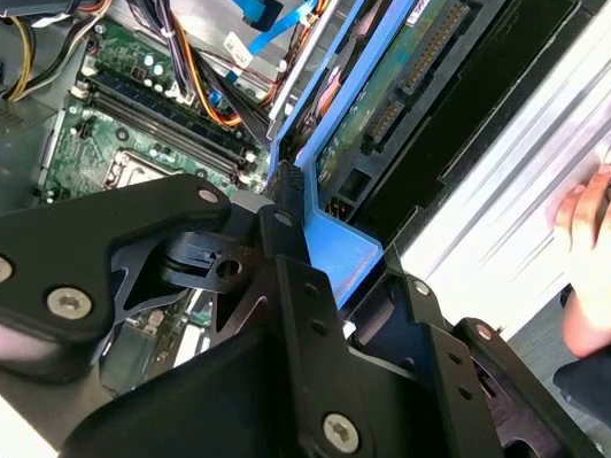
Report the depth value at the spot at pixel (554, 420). 10 cm
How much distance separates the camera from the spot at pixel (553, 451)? 9 cm
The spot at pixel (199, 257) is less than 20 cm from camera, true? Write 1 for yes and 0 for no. 1
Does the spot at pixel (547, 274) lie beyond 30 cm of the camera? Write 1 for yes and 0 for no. 1
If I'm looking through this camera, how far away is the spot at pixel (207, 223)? 10 cm
